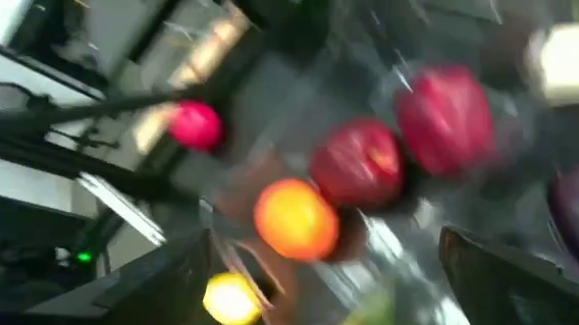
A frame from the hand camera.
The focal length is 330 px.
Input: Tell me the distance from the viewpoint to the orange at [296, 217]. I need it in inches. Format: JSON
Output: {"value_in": 11.6}
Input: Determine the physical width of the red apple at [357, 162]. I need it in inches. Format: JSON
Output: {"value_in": 3.0}
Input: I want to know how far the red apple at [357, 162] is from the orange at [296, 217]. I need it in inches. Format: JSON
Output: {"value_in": 2.9}
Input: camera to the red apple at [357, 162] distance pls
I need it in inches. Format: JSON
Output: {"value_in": 10.5}
